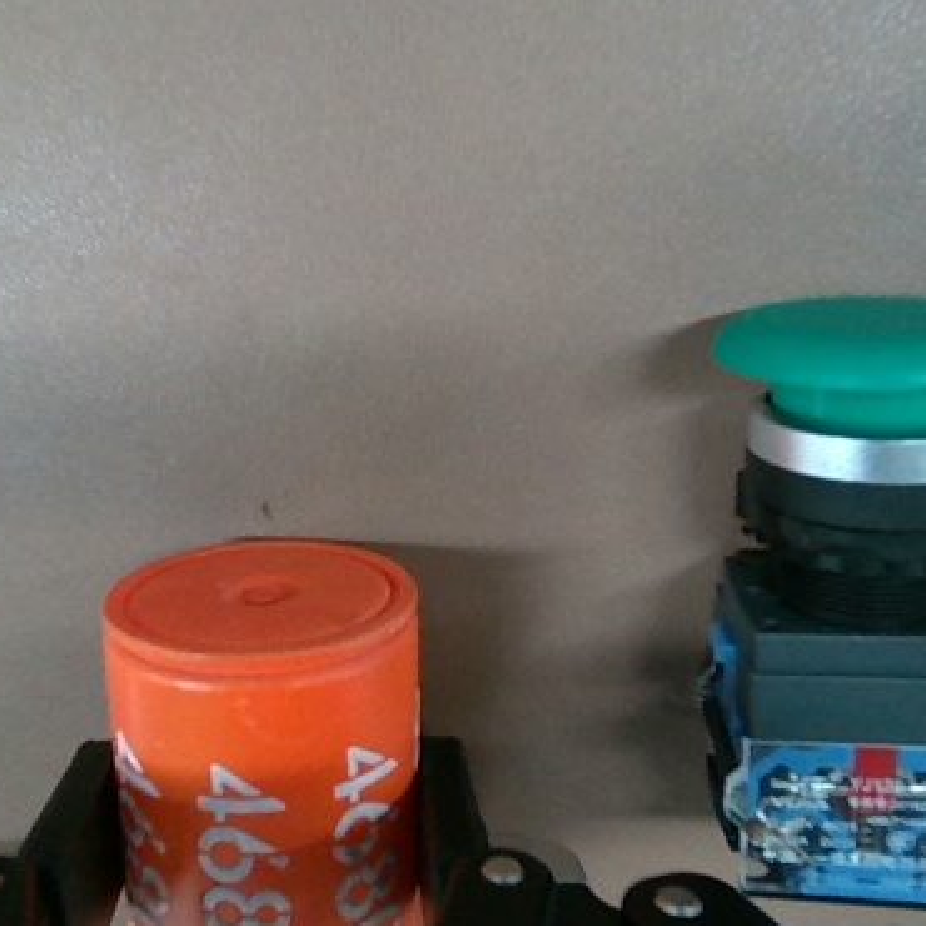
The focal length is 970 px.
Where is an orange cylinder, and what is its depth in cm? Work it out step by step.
Pixel: (261, 659)
Endpoints: (121, 780), (413, 776)
Apparent size = √((413 − 121)² + (780 − 776)²) = 292 px
Actual size ≈ 4.1 cm
Depth = focal length × actual size / apparent size = 970 × 4.1 / 292 = 13.6 cm
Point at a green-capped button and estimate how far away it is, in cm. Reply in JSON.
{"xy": [889, 366], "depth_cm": 11.2}
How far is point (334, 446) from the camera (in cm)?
15.7
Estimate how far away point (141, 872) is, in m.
0.138
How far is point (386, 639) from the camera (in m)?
0.130
